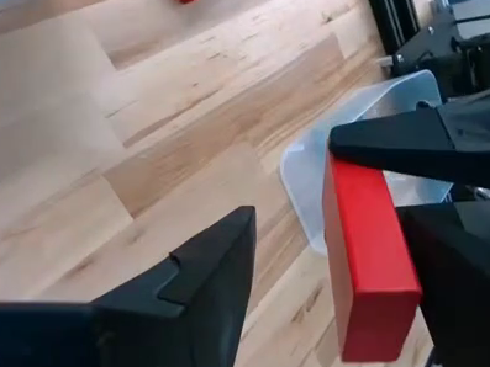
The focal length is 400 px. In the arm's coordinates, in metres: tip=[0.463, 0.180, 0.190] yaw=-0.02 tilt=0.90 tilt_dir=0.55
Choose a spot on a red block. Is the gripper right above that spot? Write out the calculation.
Red block: at (365, 245)
Going straight down, the gripper lands at: (337, 227)
Error right in the image ≈ -0.003 m
Error up in the image ≈ -0.004 m
Image right, in the arm's axes = (cos(yaw), sin(yaw)) = (cos(-0.02), sin(-0.02)) = (1.000, -0.020)
Image up, in the arm's axes = (-sin(yaw), cos(yaw)) = (0.020, 1.000)
Move = error right · image right + error up · image up = -0.003 · (1.000, -0.020) + (-0.004) · (0.020, 1.000) = (-0.003, -0.004) m
Target = tip + move = (0.463, 0.180) + (-0.003, -0.004) = (0.460, 0.176) m
Length of the move = √((-0.003)² + (-0.004)²) = 0.005 m
Lined up (within 0.02 m)? 0.005 < 0.02, so yes
